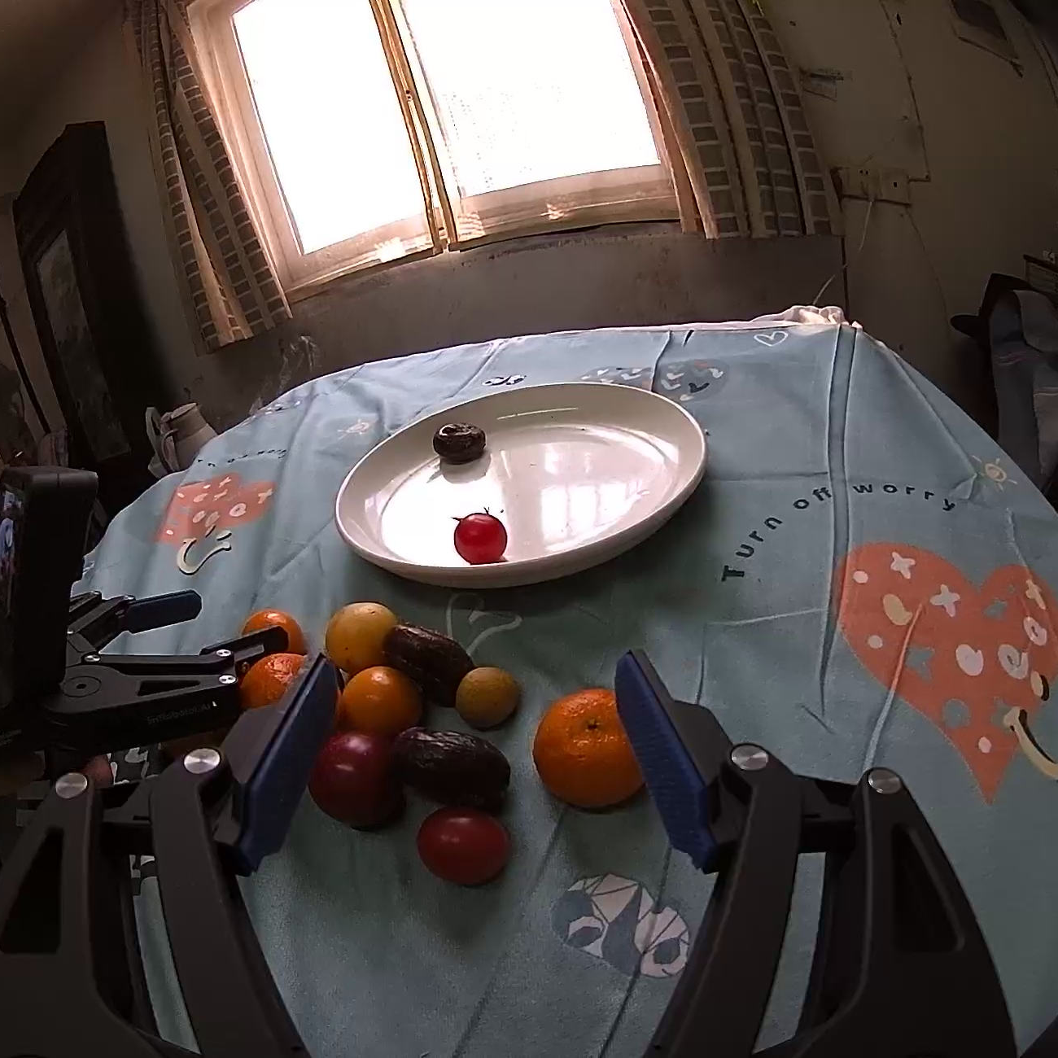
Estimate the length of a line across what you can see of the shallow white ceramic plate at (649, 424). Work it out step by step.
True span ≈ 23.9 cm
Opposite edges: (334, 523), (706, 451)
Span in pixels = √((706 − 334)² + (523 − 451)²) = 379 px
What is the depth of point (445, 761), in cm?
15.9
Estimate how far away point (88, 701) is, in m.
0.126
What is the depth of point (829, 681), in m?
0.160
